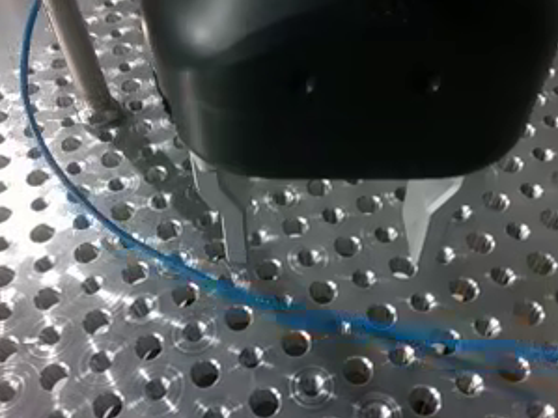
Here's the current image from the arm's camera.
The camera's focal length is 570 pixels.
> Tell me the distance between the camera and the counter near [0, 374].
approx. 0.172 m
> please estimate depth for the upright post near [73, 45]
approx. 0.212 m
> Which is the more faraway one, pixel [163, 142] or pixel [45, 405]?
pixel [163, 142]
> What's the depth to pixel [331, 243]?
approx. 0.194 m
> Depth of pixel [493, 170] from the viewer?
approx. 0.210 m
